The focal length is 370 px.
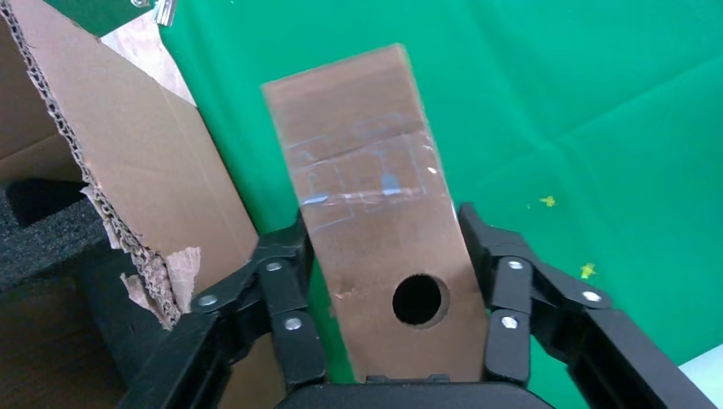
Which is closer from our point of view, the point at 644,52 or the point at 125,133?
the point at 125,133

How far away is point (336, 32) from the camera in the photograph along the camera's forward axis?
35.7 centimetres

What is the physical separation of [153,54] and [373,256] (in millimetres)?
342

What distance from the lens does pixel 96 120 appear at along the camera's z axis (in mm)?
184

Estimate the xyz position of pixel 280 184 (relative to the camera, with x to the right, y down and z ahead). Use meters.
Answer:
(-0.080, -0.024, 0.361)

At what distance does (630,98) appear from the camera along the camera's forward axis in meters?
0.37

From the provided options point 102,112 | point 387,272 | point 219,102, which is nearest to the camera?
point 387,272

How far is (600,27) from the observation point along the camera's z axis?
36.9cm

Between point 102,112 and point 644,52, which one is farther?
point 644,52

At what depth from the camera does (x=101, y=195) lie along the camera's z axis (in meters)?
0.16

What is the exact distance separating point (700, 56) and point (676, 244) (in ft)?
0.64

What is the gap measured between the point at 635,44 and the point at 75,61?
18.58 inches

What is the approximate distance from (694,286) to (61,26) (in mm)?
572

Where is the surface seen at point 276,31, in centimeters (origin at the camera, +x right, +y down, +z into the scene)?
(-8.2, -17.0, 35.4)

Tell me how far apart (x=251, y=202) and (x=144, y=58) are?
172 mm

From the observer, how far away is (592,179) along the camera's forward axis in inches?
14.79

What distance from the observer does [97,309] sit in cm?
42.9

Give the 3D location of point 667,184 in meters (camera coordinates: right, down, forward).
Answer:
(0.315, -0.025, 0.379)

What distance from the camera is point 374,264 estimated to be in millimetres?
136

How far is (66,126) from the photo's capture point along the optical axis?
161 millimetres

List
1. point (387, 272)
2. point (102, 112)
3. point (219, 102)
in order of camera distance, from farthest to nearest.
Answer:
point (219, 102)
point (102, 112)
point (387, 272)

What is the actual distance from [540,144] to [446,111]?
0.332 feet
